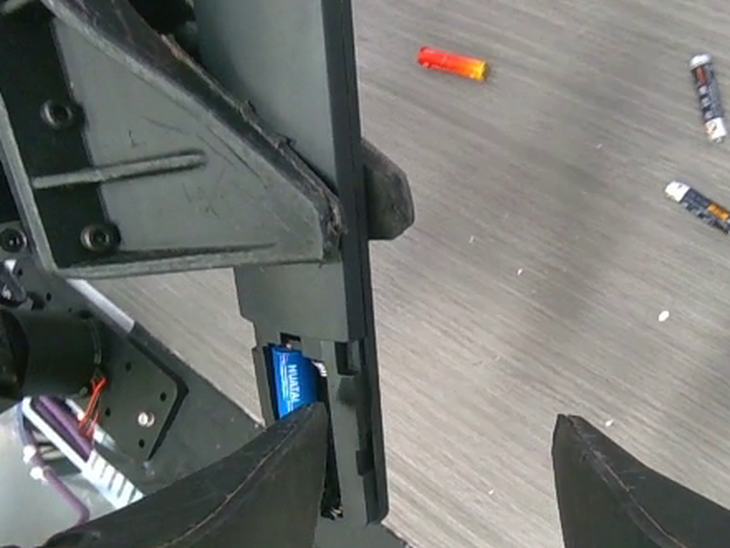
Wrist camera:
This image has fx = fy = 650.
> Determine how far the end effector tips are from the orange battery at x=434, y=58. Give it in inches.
11.2 in from the fingertips.
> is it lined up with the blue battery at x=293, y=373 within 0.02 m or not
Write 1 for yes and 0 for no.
0
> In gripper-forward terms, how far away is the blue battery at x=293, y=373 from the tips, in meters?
0.017 m more.
